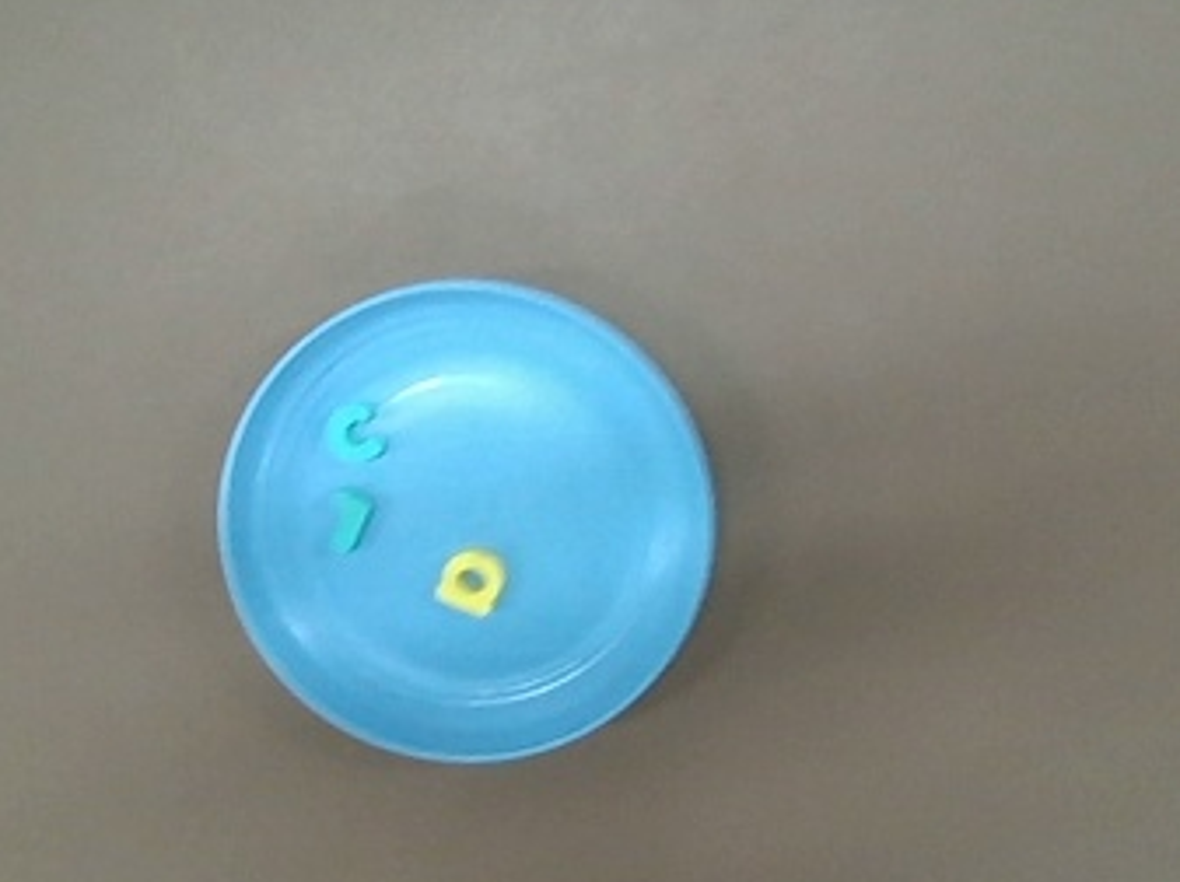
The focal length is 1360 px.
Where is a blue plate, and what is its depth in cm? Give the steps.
Position in the image: (463, 491)
Edges: (222, 523), (712, 523)
Size in the image = 712 − 222 = 490 px
Actual size ≈ 19.8 cm
Distance = focal length × actual size / size in the image = 1360 × 19.8 / 490 = 55.0 cm
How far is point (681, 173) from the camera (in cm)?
54.4
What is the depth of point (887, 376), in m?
0.558
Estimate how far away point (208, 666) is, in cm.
58.4
